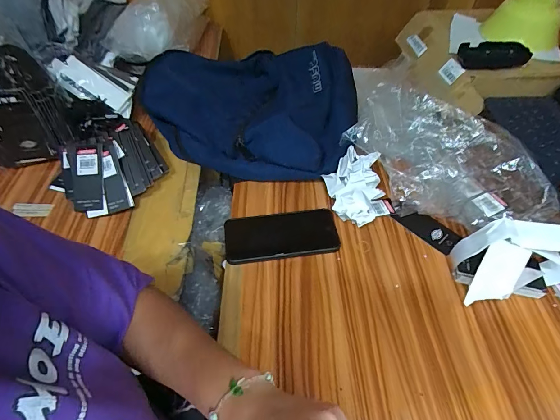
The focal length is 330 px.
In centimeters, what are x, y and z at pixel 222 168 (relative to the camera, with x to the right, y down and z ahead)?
(-10.2, -7.3, 57.6)

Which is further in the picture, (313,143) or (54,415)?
(313,143)

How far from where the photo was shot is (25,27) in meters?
0.610

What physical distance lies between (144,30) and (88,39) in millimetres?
139

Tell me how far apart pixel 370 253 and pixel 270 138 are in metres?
0.242

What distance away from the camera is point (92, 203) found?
0.527 m

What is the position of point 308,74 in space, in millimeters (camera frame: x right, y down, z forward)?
(56, -267, 645)

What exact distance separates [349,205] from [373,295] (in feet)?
0.470

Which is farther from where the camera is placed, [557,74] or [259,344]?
[557,74]

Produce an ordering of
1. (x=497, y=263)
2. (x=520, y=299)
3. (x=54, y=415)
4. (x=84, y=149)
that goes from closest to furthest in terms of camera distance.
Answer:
(x=54, y=415) < (x=497, y=263) < (x=520, y=299) < (x=84, y=149)

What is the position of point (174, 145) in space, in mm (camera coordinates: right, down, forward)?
(-205, -126, 637)

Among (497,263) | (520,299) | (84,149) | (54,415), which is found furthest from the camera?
(84,149)

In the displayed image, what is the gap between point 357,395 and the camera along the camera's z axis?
379 mm

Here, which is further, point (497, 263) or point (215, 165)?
point (215, 165)

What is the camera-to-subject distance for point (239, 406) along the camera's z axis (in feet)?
0.768

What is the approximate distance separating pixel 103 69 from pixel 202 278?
0.459m

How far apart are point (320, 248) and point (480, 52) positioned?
0.439 meters

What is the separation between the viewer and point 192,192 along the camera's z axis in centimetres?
55.5

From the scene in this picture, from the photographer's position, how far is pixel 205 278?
0.604m

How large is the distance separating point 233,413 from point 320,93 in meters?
0.563

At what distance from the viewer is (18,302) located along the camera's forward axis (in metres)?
0.197

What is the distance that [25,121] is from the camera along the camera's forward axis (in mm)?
535

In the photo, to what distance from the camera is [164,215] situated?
1.731 feet
